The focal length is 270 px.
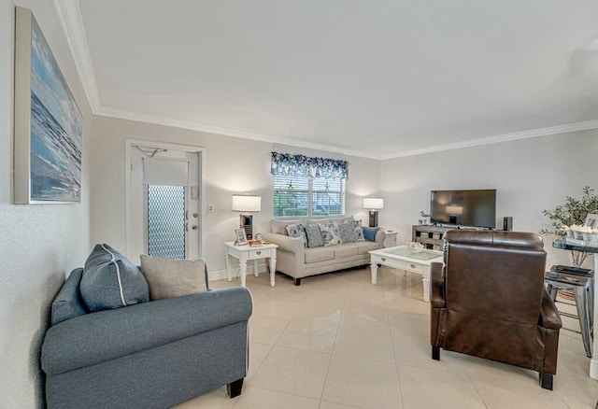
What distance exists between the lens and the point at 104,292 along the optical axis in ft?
4.56

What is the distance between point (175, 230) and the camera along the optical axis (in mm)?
3947

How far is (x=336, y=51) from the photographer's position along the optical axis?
2.09 meters

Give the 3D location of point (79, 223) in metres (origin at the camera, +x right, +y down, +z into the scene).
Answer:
(-1.94, 0.17, 2.43)

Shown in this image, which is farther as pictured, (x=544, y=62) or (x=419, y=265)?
(x=419, y=265)

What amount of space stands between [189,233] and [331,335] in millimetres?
2560

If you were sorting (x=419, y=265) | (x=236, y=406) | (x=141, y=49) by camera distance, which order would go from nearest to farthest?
(x=236, y=406) → (x=141, y=49) → (x=419, y=265)

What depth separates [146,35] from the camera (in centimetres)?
193

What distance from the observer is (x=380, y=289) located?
3.82 metres

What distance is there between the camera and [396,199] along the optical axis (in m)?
6.18

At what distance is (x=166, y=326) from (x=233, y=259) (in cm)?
291

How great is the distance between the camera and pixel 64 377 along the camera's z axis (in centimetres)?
122

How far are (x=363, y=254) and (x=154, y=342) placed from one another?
3.78m

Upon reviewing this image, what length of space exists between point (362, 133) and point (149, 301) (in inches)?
151

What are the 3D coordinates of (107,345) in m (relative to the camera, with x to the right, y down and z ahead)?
(-0.89, 0.66, 1.28)

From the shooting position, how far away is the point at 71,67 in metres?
1.98

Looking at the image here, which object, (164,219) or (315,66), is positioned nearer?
(315,66)

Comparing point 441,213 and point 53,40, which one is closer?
point 53,40

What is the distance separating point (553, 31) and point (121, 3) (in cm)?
275

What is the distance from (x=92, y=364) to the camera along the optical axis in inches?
50.1

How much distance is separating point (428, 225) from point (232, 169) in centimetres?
383

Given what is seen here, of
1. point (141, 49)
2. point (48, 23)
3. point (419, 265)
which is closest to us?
point (48, 23)

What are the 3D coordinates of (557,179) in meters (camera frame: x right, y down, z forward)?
(3.80, -0.36, 4.04)
